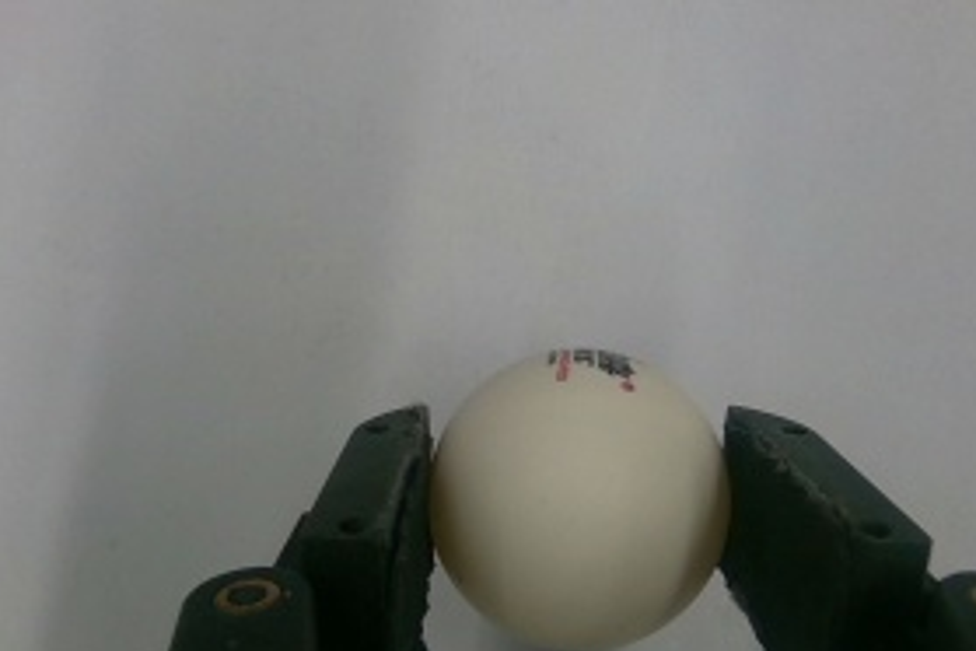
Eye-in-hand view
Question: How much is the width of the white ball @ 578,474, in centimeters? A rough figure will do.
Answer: 3 centimeters

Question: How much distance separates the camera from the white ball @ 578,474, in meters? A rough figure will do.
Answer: 0.08 meters

